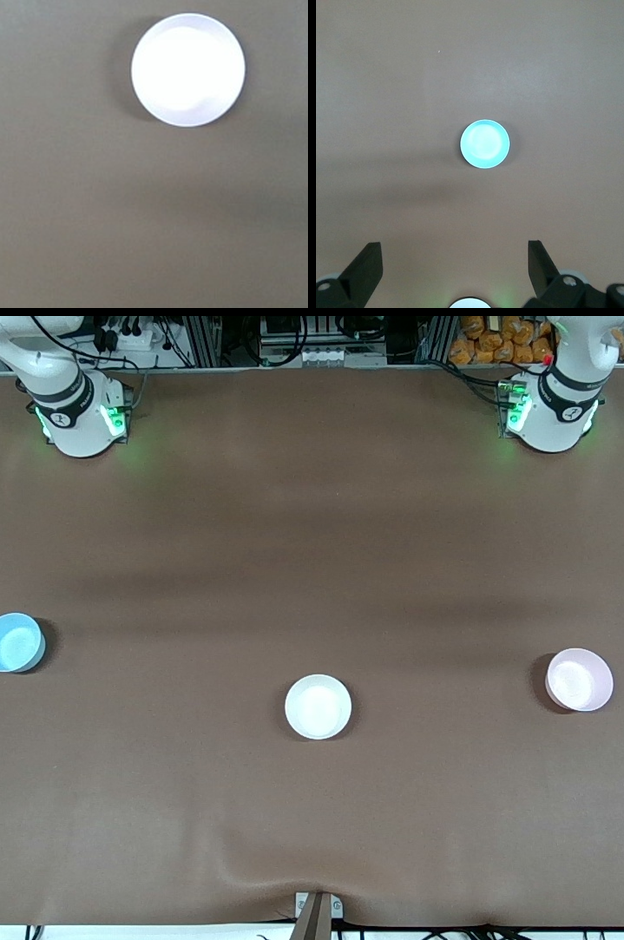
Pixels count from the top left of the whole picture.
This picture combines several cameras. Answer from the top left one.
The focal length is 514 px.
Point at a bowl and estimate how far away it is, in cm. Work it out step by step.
Location: (188, 70)
Edge pixels: (131, 70), (245, 70)
Apparent size = 245 − 131 = 114 px
Physical size ≈ 12.4 cm
Distance from the camera = focal length × physical size ÷ apparent size = 514 × 12.4 ÷ 114 = 55.9 cm
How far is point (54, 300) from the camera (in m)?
0.650
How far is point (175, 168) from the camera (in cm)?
61.1
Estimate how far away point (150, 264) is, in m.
0.635
